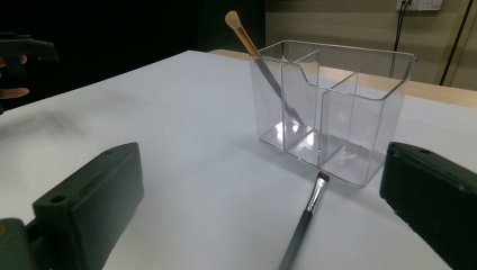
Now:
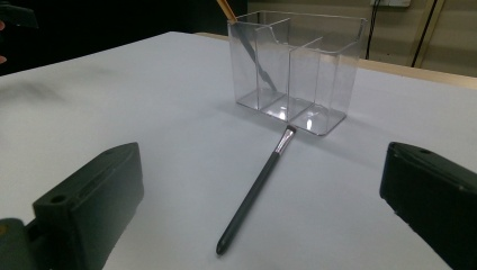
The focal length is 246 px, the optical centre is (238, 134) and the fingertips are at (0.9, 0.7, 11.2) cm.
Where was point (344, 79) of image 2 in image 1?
[389, 124]
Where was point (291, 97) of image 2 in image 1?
[323, 136]
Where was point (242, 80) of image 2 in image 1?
[265, 112]
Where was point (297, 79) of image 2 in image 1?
[331, 123]
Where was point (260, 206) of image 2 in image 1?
out of view
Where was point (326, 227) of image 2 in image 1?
out of view
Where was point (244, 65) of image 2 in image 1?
[268, 98]
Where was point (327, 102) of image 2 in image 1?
[369, 147]
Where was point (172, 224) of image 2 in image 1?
out of view
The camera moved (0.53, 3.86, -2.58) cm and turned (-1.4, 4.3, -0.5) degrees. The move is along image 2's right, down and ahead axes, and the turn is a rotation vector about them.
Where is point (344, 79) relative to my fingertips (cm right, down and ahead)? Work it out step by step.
Match in image 1: (389, 124)
Lens distortion: small
With the camera's turn undone = (389, 124) rotated by (1.4, -4.3, 0.5) degrees = (365, 120)
Shift in y = 120 - 79 = 41 px
Pixels from centre = 120 - 134 = -14 px
Depth = (focal length · move down - pixels from centre · move ahead) / shift = (246 · 3.86 - (-14) · (-2.58)) / 41 = (949.56 - 36.12) / 41 = 913.44 / 41 = 22.3 cm
Right of the camera ≈ 9.8 cm
Down from the camera ≈ -5.1 cm
From the fingertips = (right, down, depth) - fingertips = (9.8, -5.1, 22.3) - (0.9, 0.7, 11.2) = (8.9, -5.8, 11.1) cm
If I closed now, would that point be between the fingertips? no
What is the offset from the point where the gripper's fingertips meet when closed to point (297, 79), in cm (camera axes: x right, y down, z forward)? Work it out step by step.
Match in image 1: (331, 123)
Lens distortion: small
With the camera's turn undone = (331, 123) rotated by (1.4, -4.3, 0.5) degrees = (311, 118)
Shift in y = 118 - 79 = 39 px
Pixels from centre = 118 - 134 = -16 px
Depth = (focal length · move down - pixels from centre · move ahead) / shift = (246 · 3.86 - (-16) · (-2.58)) / 39 = (949.56 - 41.28) / 39 = 908.28 / 39 = 23.3 cm
Right of the camera = (x - centre x) · depth / focal length = (297 - 238) · 23.3 / 246 = 5.6 cm
Down from the camera = (y - centre y) · depth / focal length = (79 - 134) · 23.3 / 246 = -5.2 cm
From the fingertips = (right, down, depth) - fingertips = (5.6, -5.2, 23.3) - (0.9, 0.7, 11.2) = (4.7, -5.9, 12.1) cm
If I closed now, would that point be between the fingertips? no
